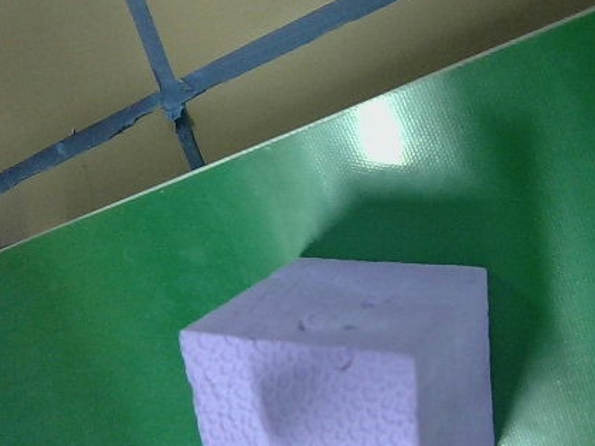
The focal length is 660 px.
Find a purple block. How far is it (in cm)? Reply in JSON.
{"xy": [346, 422], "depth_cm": 15.0}
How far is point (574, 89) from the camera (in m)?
0.159
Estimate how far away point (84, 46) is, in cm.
30.8
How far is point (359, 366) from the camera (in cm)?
14.5
